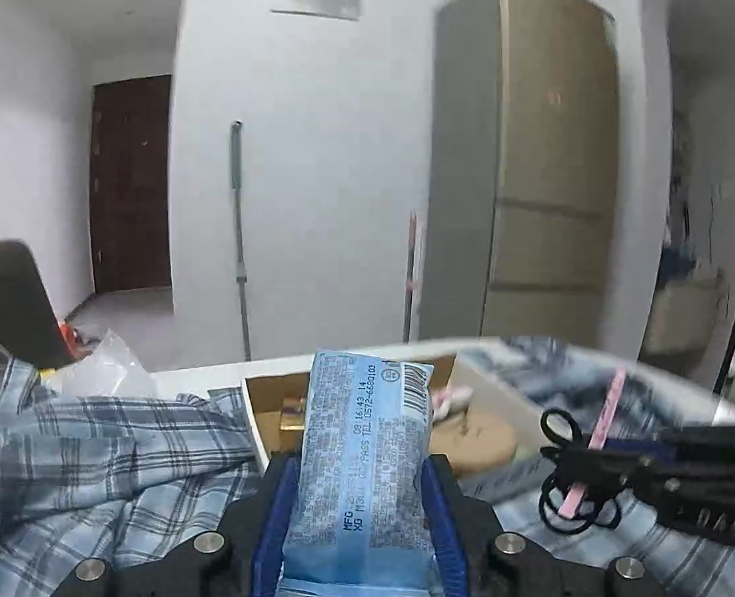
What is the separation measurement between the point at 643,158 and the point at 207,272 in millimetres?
1759

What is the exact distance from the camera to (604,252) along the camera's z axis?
128.6cm

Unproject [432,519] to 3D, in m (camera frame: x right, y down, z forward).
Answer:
(0.017, 0.056, 0.093)

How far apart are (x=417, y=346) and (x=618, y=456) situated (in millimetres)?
451

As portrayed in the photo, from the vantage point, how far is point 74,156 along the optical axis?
2.852m

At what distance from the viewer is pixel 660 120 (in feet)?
4.326

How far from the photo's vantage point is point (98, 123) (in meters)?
3.153

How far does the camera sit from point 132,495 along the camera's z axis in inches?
9.10

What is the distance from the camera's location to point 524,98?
1.042m

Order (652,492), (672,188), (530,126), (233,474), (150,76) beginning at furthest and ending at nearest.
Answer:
(150,76), (672,188), (530,126), (233,474), (652,492)

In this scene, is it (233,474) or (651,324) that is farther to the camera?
(651,324)

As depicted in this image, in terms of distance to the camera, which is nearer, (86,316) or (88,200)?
(86,316)

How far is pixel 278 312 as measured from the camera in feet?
4.884

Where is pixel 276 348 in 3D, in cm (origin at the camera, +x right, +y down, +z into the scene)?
(-34.3, 18.4, 151.7)

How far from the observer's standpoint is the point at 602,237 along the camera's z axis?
1262mm

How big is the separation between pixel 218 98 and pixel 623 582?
1.520 metres

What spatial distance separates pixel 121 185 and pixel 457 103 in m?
3.447

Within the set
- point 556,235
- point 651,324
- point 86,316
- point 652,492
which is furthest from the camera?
point 86,316

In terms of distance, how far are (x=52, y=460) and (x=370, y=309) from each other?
1.417 metres

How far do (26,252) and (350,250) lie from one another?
3.588 ft

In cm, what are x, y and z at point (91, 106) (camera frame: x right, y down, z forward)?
(-268.8, -205.1, 308.3)

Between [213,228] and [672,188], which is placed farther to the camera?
[672,188]

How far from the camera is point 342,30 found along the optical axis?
1301 millimetres
